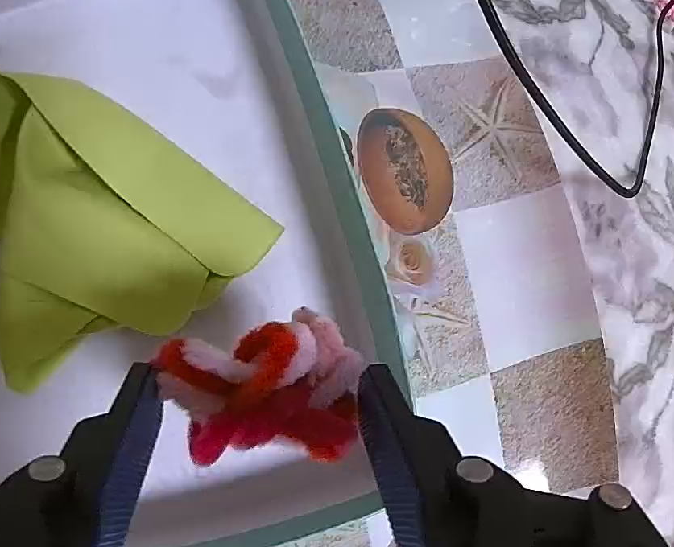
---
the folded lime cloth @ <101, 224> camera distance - 0.14 metres.
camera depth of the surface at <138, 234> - 0.15 metres.
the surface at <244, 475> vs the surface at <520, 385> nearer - The surface at <244, 475>.
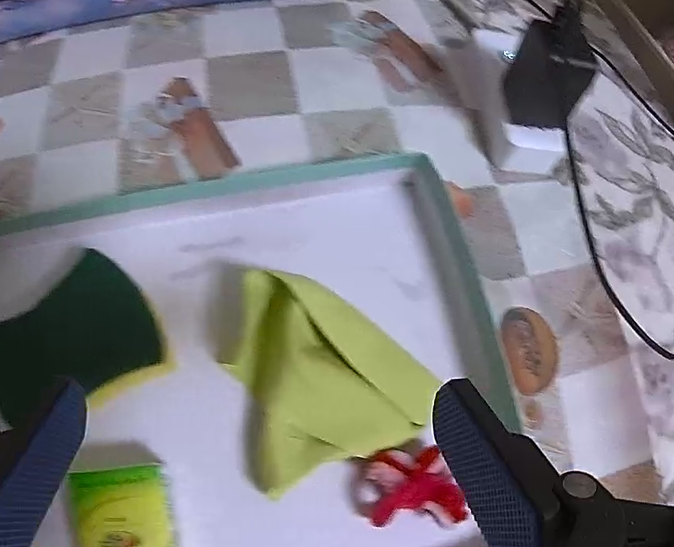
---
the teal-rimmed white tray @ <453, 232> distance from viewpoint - 0.27 metres.
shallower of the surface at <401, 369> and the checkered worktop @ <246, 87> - The surface at <401, 369>.
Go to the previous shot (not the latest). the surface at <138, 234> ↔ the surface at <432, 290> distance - 0.11 metres.
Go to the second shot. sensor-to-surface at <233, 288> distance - 0.27 metres.
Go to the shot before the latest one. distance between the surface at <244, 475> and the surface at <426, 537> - 0.11 metres.
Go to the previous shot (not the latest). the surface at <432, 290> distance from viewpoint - 0.19 metres.
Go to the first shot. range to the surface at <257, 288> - 0.17 metres.
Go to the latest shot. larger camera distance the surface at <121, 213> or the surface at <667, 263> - The surface at <667, 263>.
